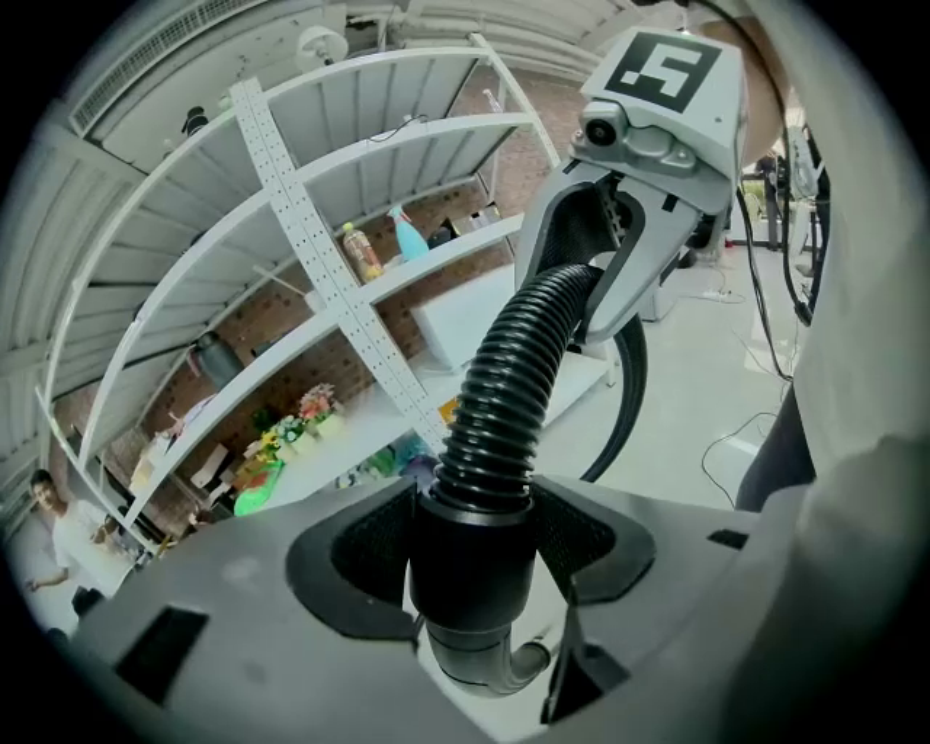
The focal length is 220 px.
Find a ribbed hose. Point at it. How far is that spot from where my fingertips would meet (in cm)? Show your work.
Where the fingertips would meet: pixel (485, 473), depth ≈ 11.0 cm
Ribbed hose: pixel (483, 474), depth ≈ 8.5 cm
Forward = object depth − fingertip depth = 8.5 − 11.0 = -2.5 cm
Right of the fingertips ≈ -0.3 cm
Down from the fingertips ≈ -1.2 cm
Straight-line distance = √(forward² + right² + down²) = √((-2.5)² + (-0.3)² + (-1.2)²) = 2.8 cm
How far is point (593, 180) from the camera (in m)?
0.101
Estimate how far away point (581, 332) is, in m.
0.114
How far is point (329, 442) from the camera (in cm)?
84.4
